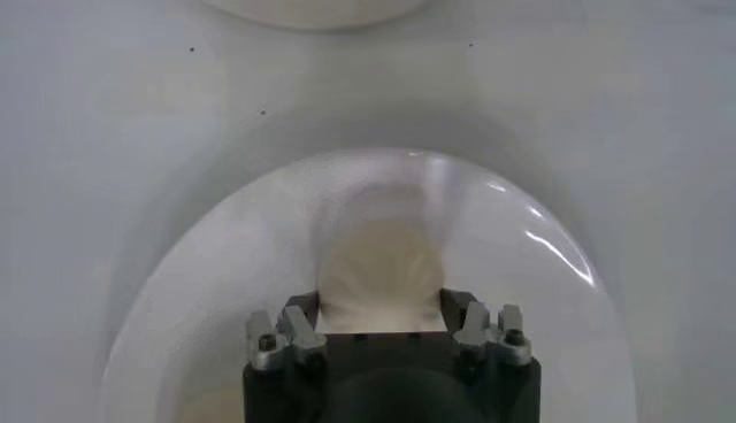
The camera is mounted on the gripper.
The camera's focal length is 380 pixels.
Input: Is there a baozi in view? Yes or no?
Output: Yes.
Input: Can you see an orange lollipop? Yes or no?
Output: No.
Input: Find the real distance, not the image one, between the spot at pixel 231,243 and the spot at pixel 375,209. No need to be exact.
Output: Approximately 4 in.
